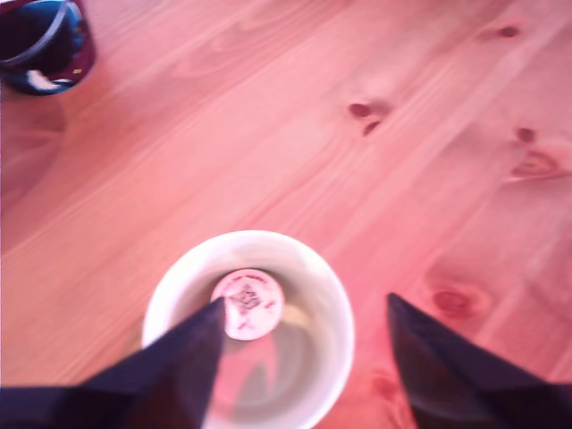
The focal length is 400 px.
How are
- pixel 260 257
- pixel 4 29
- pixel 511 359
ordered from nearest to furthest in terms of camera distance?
pixel 260 257 → pixel 4 29 → pixel 511 359

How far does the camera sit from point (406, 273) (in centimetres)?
25.6

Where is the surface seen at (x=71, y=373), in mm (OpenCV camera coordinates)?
(-115, 82, 214)

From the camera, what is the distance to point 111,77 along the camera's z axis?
286mm

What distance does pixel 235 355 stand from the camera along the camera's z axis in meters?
0.224

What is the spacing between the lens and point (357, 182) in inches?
10.88

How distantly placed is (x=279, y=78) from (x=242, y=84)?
2.8 cm

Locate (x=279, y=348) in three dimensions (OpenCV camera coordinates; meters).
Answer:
(-0.005, 0.073, 0.226)

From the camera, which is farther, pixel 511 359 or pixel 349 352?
pixel 511 359

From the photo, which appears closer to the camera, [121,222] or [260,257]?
[260,257]

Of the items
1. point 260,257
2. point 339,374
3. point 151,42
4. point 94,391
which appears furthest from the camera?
point 151,42

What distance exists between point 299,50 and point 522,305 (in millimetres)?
239

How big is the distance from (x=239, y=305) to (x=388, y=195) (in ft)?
0.445

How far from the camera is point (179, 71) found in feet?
0.965

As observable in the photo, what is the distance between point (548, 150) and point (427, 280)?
0.148 metres

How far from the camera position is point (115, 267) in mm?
237

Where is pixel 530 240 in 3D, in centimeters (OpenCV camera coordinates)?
(16.3, 1.6, 27.4)

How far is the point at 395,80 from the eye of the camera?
31.4 centimetres

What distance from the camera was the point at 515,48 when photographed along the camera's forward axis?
1.119ft

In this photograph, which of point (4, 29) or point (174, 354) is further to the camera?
point (4, 29)

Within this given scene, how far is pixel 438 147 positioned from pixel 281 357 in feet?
0.609

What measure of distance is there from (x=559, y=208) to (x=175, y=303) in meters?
0.269

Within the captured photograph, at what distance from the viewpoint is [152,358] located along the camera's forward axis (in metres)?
0.089
